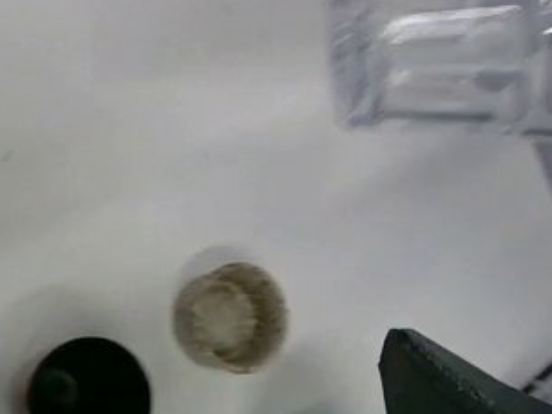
- what is distance of the spot at pixel (75, 140) to the camera
A rough figure will do. Say it as you would aloud.
- forty-six centimetres
- The spot at pixel (476, 373) vs the spot at pixel (199, 188): is the first one farther from the camera?
- no
- What distance is the spot at pixel (456, 103) from the camera at? A rough figure will do. Say it as you would aloud.
- twenty-three centimetres
- is the spot at pixel (210, 2) closer than 20 centimetres to the camera
- no
- Compute the depth of the spot at pixel (205, 123) in camera coordinates. A rough figure will do. Say it as you would aloud.
- fifty-two centimetres
